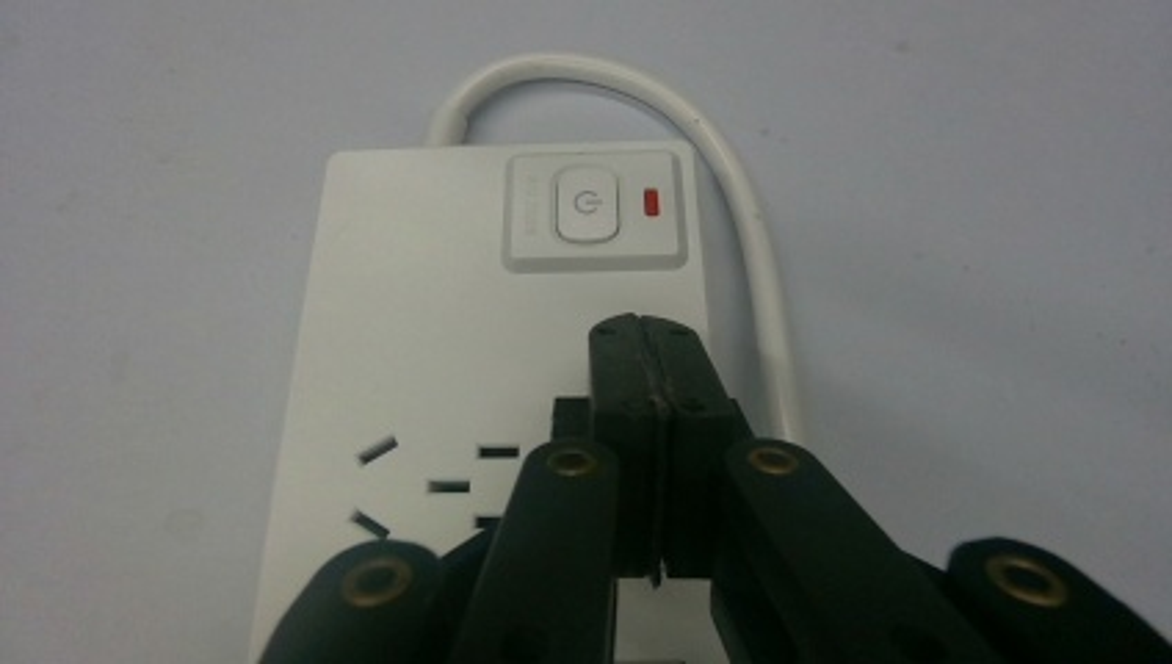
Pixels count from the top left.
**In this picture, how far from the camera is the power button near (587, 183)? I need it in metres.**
0.131

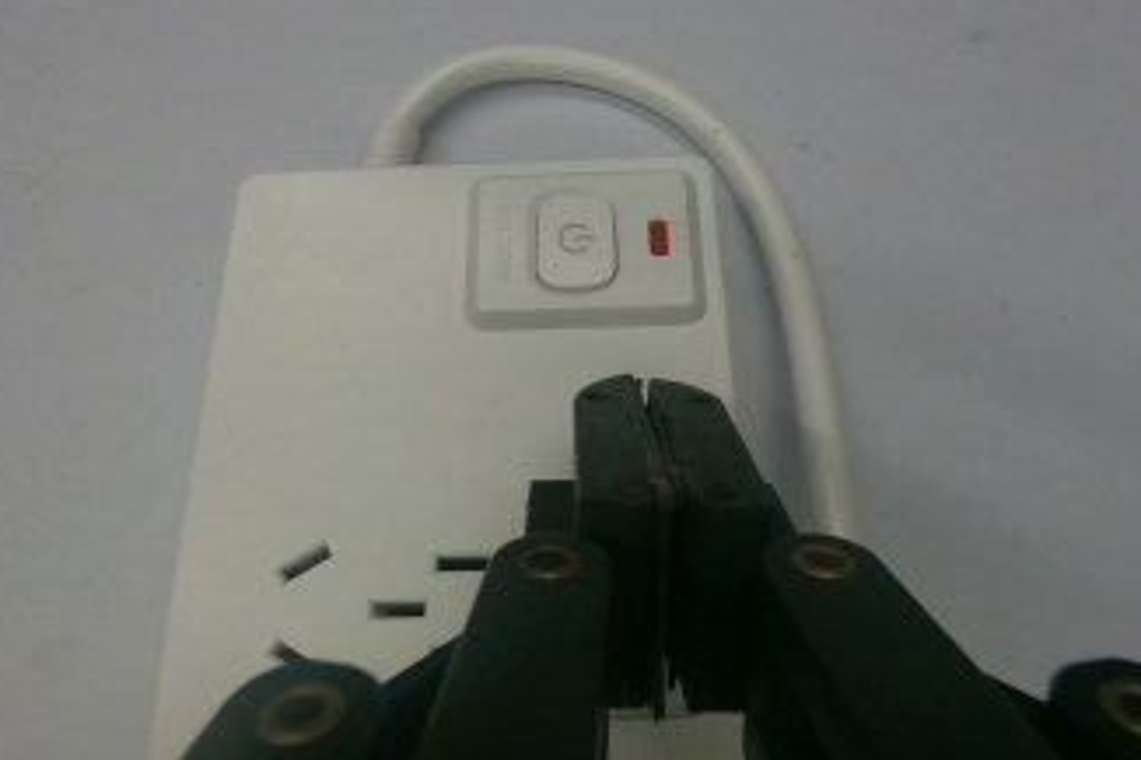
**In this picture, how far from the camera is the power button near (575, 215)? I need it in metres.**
0.129

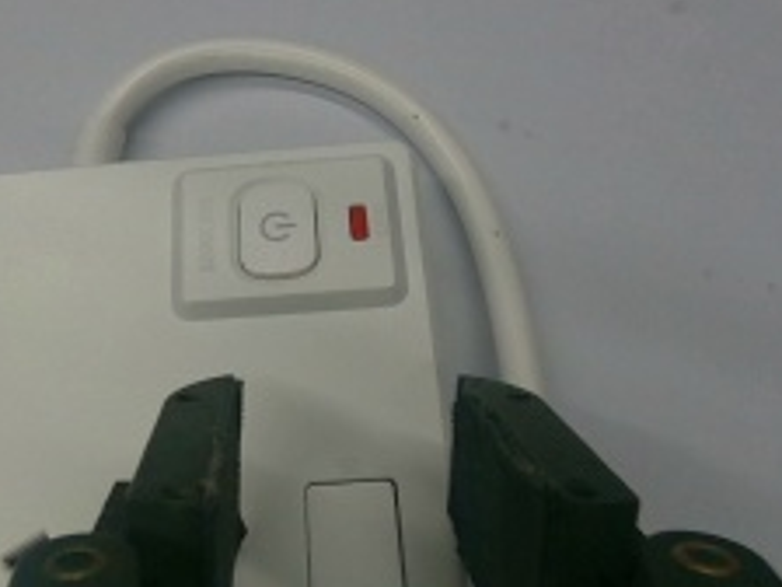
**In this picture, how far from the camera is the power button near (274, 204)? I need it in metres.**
0.131

